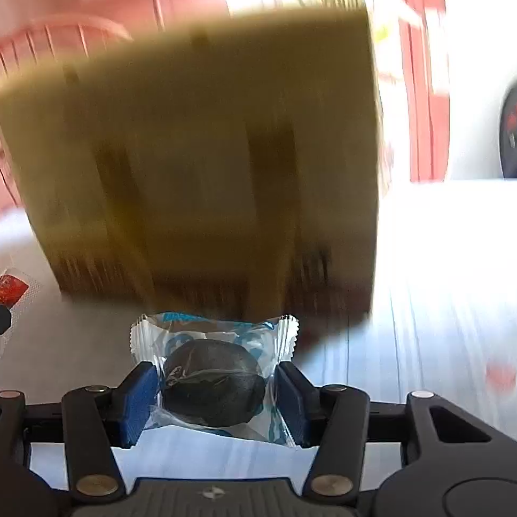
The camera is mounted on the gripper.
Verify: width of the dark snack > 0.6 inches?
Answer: yes
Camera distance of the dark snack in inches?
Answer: about 5.1 inches
